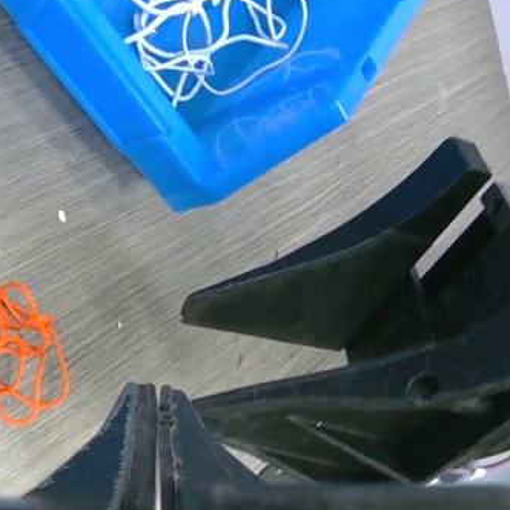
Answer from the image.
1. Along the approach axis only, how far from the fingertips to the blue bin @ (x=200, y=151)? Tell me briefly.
I'd say 6.0 inches.
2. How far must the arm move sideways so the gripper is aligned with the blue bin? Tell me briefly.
0.7 inches to the right or so.
